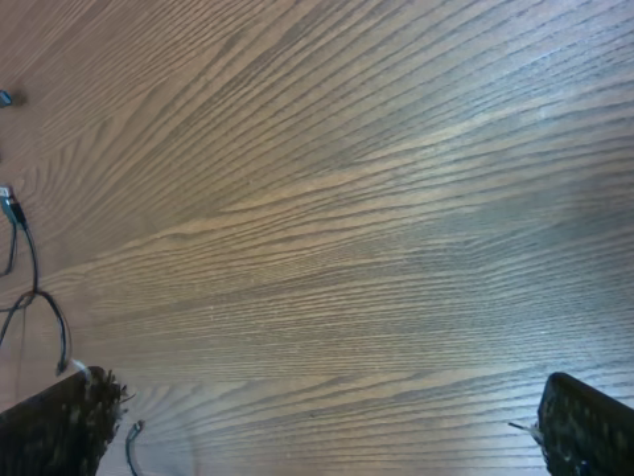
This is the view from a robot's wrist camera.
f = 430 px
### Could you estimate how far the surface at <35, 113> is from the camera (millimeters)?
Depth: 481 millimeters.

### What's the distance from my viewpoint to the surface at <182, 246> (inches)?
16.3 inches or so.

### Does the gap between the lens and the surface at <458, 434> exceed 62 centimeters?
no

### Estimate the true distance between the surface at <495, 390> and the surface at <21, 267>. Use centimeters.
I get 60.5 centimeters.

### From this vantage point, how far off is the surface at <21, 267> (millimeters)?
The surface at <21, 267> sits about 590 millimeters away.

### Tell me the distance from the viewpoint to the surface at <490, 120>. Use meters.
Estimated at 0.249 meters.

